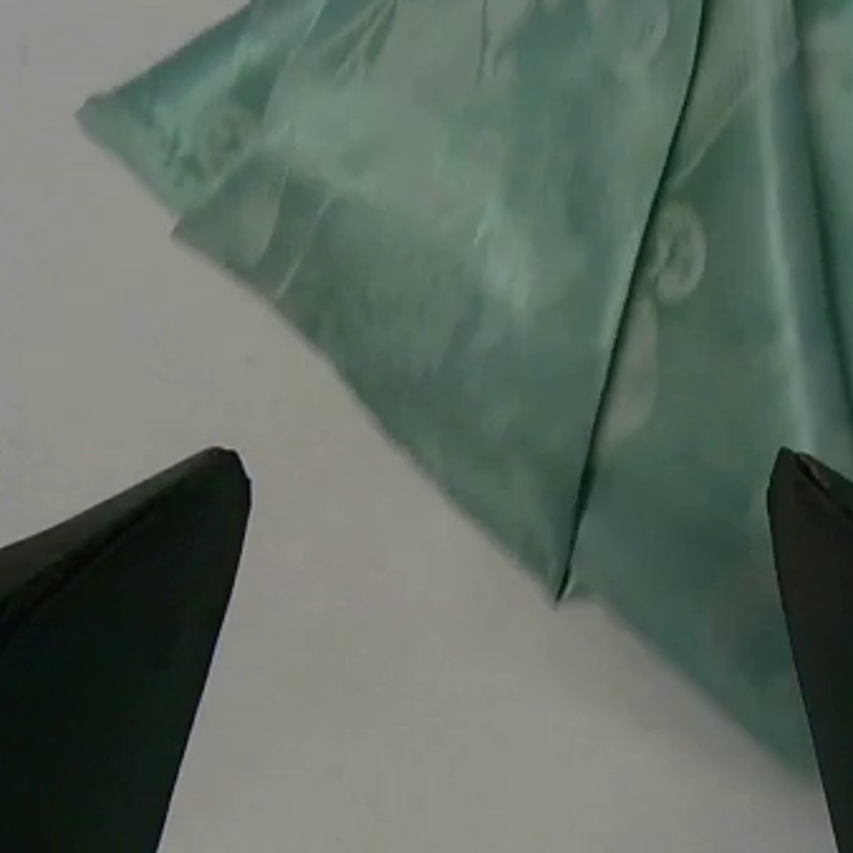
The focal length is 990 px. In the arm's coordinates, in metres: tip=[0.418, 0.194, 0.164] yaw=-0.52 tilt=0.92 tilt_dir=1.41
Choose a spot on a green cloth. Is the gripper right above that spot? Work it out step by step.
Green cloth: at (634, 198)
Where the gripper would land: (729, 406)
Gap right in the image ≈ -0.022 m
Gap up in the image ≈ 0.055 m
Image right, in the arm's axes = (cos(yaw), sin(yaw)) = (cos(-0.52), sin(-0.52)) = (0.868, -0.497)
Image up, in the arm's axes = (-sin(yaw), cos(yaw)) = (0.497, 0.868)
Move = gap right × image right + gap up × image up = -0.022 × (0.868, -0.497) + 0.055 × (0.497, 0.868) = (0.008, 0.059) m
Goal = tip + move = (0.418, 0.194) + (0.008, 0.059) = (0.426, 0.253) m
Length of the move = √(0.008² + 0.059²) = 0.060 m
Lined up (within 0.02 m)? 0.060 ≥ 0.02, so no
